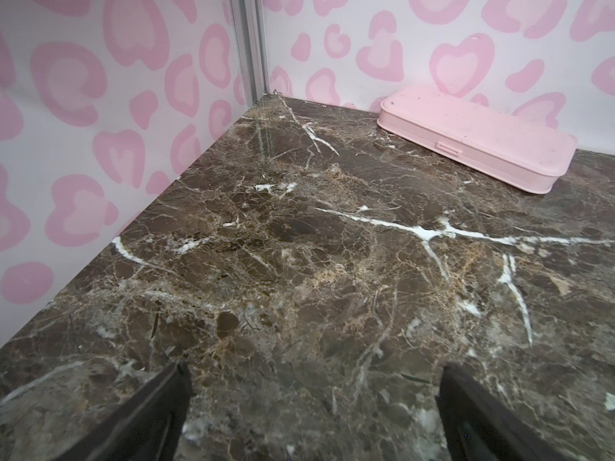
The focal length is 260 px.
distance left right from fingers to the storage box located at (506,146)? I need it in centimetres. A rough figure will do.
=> Roughly 20 cm to the right for the storage box located at (506,146).
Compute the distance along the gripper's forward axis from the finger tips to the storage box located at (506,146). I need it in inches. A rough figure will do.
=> Still 8 in.
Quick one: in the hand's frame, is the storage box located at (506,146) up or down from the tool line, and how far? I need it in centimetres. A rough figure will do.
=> The up/down move of the end effector in its own frame that lines it up with the storage box located at (506,146) is 4 cm up.
